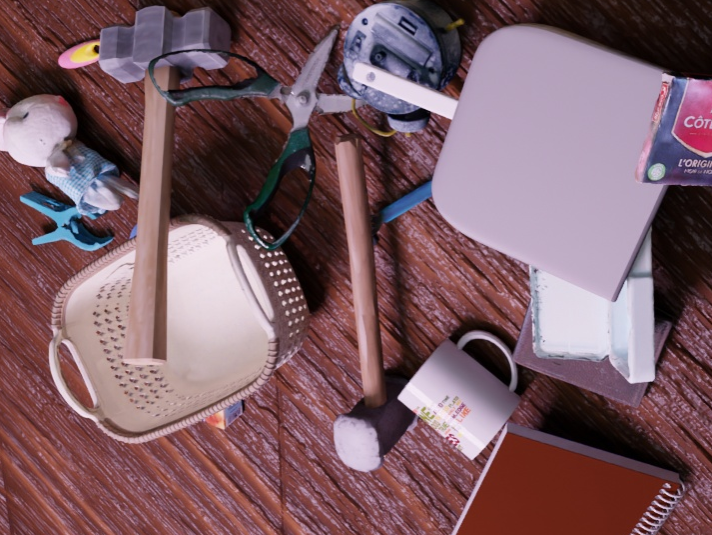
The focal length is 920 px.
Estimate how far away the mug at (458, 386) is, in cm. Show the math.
Endpoints: (505, 344), (433, 429)
True size ~ 10.4 cm
Apparent size = sqrt((505 - 433)**2 + (429 - 344)**2) = 111 px
Distance = focal length * true size / apparent size = 920 * 10.4 / 111 = 86.2 cm
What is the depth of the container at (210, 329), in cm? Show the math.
Endpoints: (55, 386), (291, 265)
True size ~ 26.3 cm
Apparent size = sqrt((291 - 55)**2 + (386 - 265)**2) = 265 px
Distance = focal length * true size / apparent size = 920 * 26.3 / 265 = 91.3 cm
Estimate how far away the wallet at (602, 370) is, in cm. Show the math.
Endpoints: (526, 313), (659, 357)
True size ~ 12.1 cm
Apparent size = sqrt((659 - 526)**2 + (357 - 313)**2) = 140 px
Distance = focal length * true size / apparent size = 920 * 12.1 / 140 = 79.5 cm
